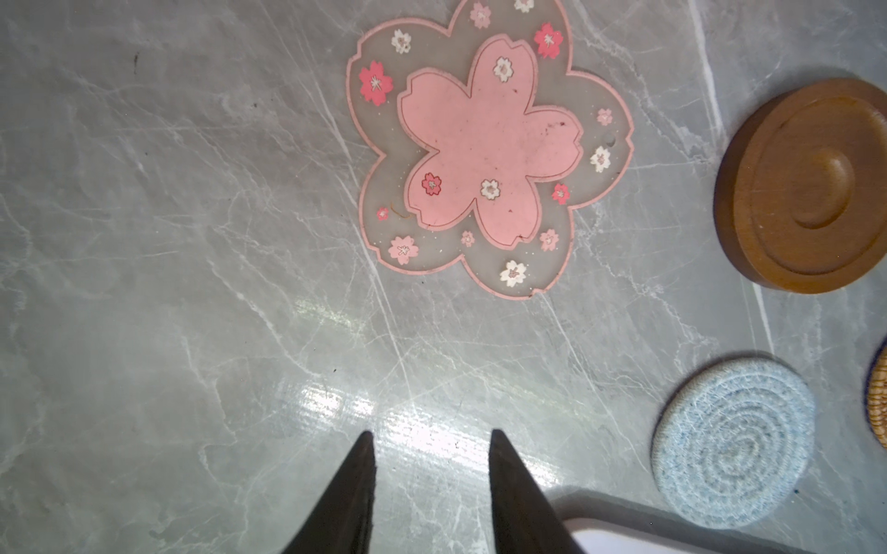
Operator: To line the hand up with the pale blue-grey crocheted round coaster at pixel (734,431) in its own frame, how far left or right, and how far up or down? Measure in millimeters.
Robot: Aligning the claw with the pale blue-grey crocheted round coaster at pixel (734,431) in gripper coordinates takes 191 mm to the right and 83 mm down.
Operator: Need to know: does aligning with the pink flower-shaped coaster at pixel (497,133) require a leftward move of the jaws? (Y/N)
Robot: N.
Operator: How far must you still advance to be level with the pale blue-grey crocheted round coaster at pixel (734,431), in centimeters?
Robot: The pale blue-grey crocheted round coaster at pixel (734,431): 7 cm.
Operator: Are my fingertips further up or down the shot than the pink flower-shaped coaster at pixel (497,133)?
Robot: The fingertips are further down in the shot.
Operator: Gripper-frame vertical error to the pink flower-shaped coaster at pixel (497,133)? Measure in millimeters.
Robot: The TCP, moving up or down in the gripper's frame to center on the pink flower-shaped coaster at pixel (497,133), needs to go 75 mm up.
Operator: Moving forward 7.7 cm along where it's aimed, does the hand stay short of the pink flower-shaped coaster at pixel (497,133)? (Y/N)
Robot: Y.
